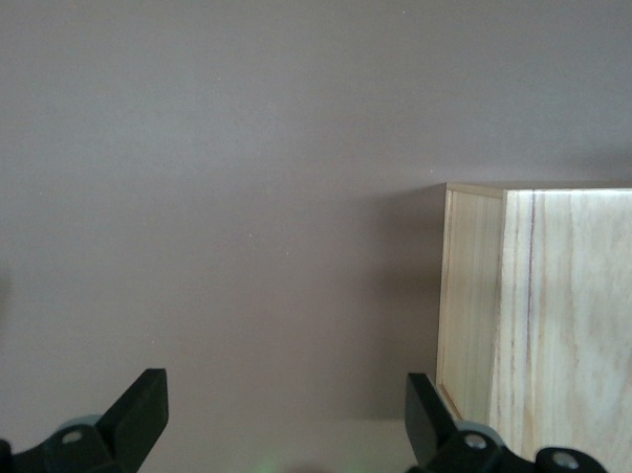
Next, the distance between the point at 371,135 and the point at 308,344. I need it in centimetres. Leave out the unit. 35.0
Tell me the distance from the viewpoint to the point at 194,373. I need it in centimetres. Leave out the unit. 67.9
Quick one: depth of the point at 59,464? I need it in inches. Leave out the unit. 3.7
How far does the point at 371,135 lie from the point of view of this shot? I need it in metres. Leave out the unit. 0.617
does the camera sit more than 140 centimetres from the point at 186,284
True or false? False
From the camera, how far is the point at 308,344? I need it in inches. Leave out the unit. 26.4
